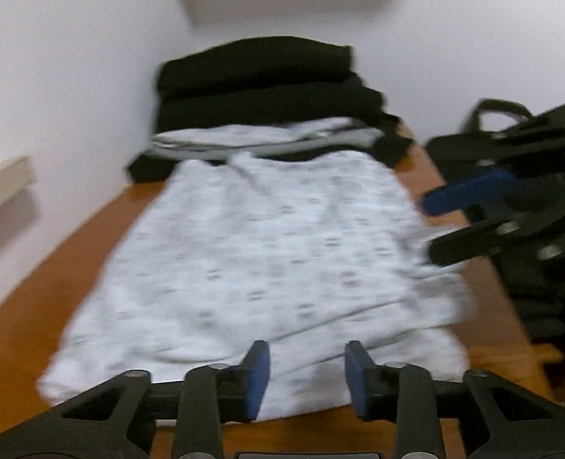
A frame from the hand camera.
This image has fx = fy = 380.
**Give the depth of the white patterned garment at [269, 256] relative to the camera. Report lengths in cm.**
approximately 25.3 centimetres

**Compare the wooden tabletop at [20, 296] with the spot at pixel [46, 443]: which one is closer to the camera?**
the spot at pixel [46, 443]

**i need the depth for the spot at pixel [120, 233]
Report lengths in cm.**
approximately 36.3 centimetres

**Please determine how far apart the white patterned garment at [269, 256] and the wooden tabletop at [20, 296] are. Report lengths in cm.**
approximately 23.1 centimetres

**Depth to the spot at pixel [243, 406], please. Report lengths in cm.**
approximately 8.3 centimetres

